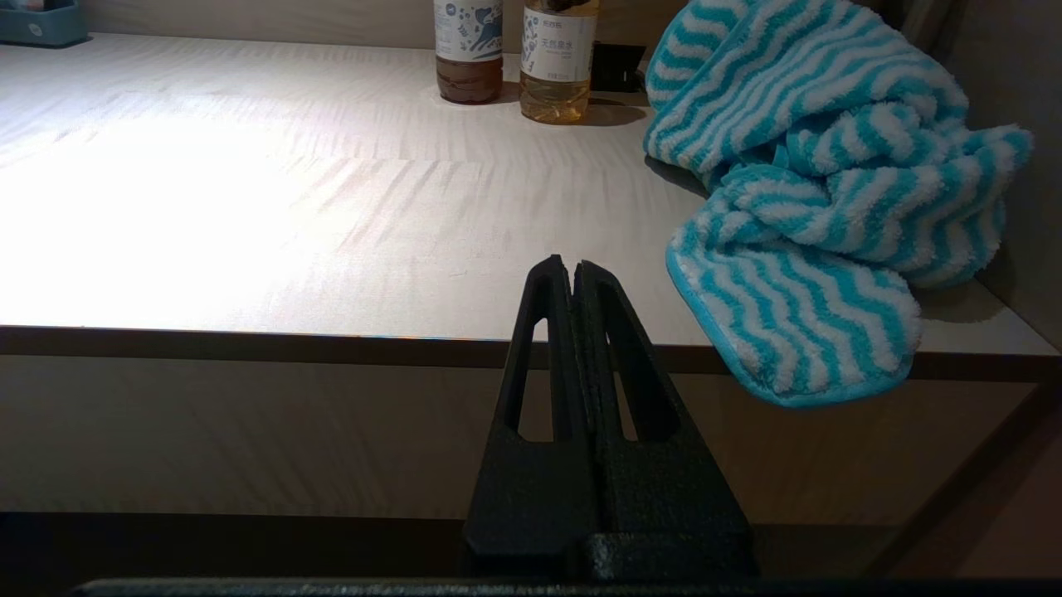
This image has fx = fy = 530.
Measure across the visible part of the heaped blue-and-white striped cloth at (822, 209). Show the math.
Physical span ≈ 23.0 cm
Endpoints: (647, 83), (930, 287)
Span in pixels = √((930 - 647)² + (287 - 83)²) = 349 px
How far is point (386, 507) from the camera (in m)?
0.357
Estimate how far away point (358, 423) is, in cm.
29.8
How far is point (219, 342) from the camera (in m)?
0.259
